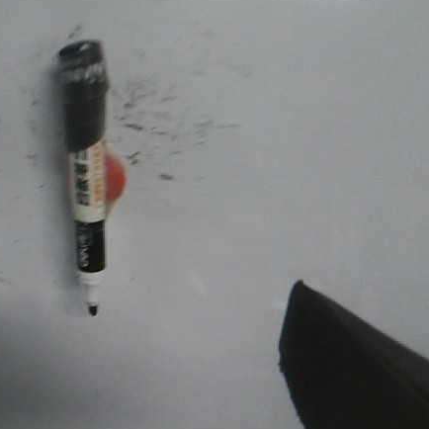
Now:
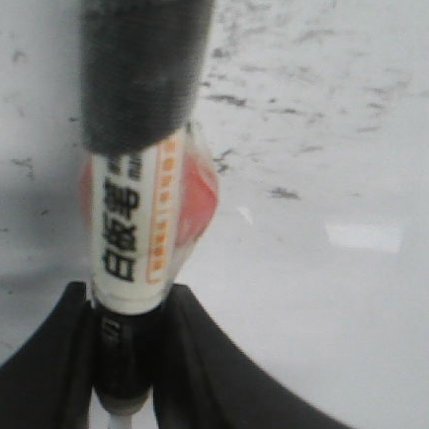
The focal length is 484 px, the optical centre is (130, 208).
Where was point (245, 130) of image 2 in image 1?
[143, 143]
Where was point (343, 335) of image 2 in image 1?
[210, 269]
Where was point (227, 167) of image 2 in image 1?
[137, 162]
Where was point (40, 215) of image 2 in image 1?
[39, 189]
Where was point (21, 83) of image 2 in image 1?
[36, 117]
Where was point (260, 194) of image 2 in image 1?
[153, 177]
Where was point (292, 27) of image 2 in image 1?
[158, 95]
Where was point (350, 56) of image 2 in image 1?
[185, 108]
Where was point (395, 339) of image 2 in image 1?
[239, 271]
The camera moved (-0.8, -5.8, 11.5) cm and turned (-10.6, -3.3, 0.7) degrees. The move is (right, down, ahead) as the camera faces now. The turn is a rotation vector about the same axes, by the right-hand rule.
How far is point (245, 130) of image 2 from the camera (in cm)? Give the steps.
Match in image 1: (143, 143)
Lens distortion: small
With the camera's turn undone = (143, 143) rotated by (10.6, 3.3, -0.7) degrees = (171, 48)
Disparity in y = 48 - 130 = -82 px
Pixels from centre = 48 - 208 = -160 px
Depth = (focal length * move down - pixels from centre * move ahead) / disparity = (484 * (-5.8) - (-160) * 11.5) / (-82) = (-2807.2 - (-1840)) / (-82) = -967.2 / (-82) = 11.8 cm
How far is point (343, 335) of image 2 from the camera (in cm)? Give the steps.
Match in image 1: (210, 269)
Lens distortion: small
With the camera's turn undone = (210, 269) rotated by (10.6, 3.3, -0.7) degrees = (239, 178)
Disparity in y = 178 - 335 = -157 px
Pixels from centre = 178 - 208 = -30 px
Depth = (focal length * move down - pixels from centre * move ahead) / disparity = (484 * (-5.8) - (-30) * 11.5) / (-157) = (-2807.2 - (-345)) / (-157) = -2462.2 / (-157) = 15.7 cm
